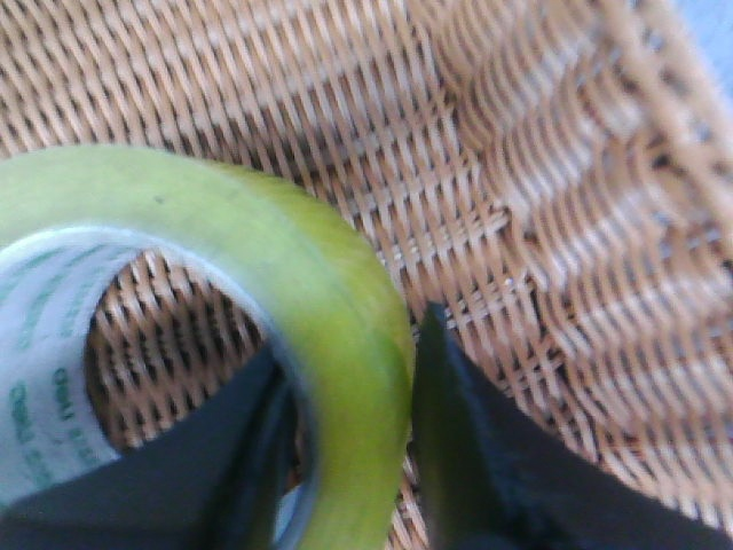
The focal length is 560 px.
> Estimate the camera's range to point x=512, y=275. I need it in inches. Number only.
6.7
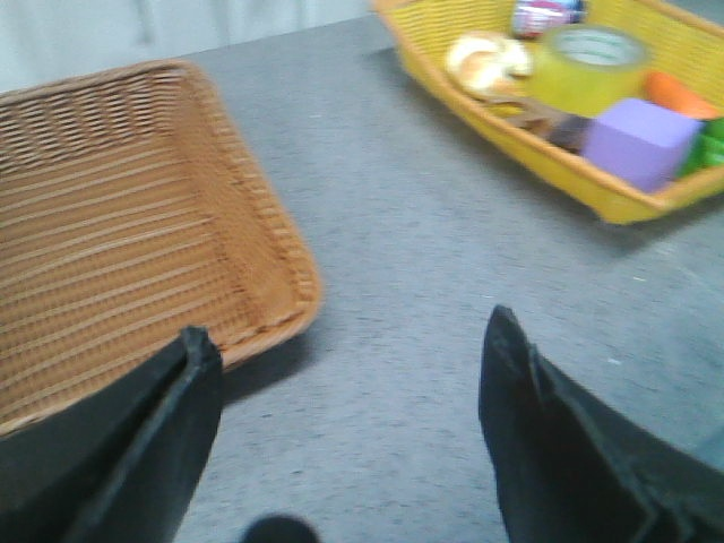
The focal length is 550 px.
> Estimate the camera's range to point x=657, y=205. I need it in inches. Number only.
14.2
